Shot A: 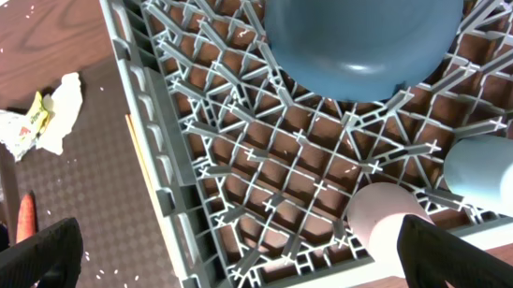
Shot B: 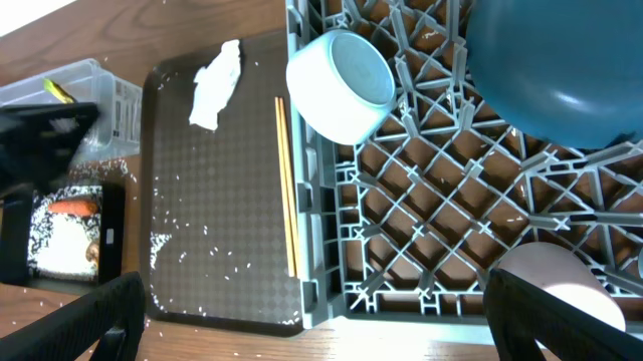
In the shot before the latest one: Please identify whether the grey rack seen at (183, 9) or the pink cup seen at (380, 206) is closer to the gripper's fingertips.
The pink cup
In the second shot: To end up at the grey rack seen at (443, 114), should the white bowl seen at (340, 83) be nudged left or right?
Right
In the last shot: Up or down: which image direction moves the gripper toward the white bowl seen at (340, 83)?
Up
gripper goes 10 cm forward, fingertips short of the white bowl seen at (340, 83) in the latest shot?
Yep
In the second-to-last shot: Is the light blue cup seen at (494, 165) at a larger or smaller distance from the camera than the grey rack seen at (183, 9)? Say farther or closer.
Closer
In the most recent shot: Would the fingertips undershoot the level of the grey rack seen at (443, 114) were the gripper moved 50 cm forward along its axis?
Nope
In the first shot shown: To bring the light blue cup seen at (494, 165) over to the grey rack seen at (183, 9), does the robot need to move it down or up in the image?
Up
